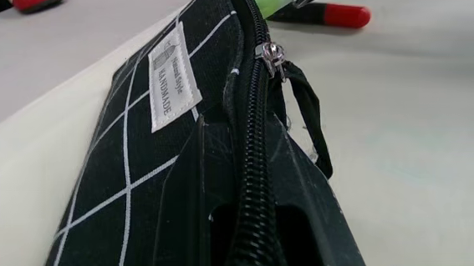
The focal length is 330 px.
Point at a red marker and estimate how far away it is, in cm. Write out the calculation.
Location: (333, 15)
Opposite edges: (319, 24), (321, 3)
Size in pixels = √((321 − 319)² + (24 − 3)²) = 21 px
True size ≈ 1.8 cm
Depth = focal length × true size / size in pixels = 330 × 1.8 / 21 = 28.3 cm
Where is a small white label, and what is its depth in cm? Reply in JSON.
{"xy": [174, 92], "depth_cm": 14.7}
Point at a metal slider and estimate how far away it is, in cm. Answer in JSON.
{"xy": [270, 52], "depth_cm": 10.3}
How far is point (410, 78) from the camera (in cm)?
20.7
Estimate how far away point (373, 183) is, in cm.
14.9
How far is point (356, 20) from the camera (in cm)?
26.9
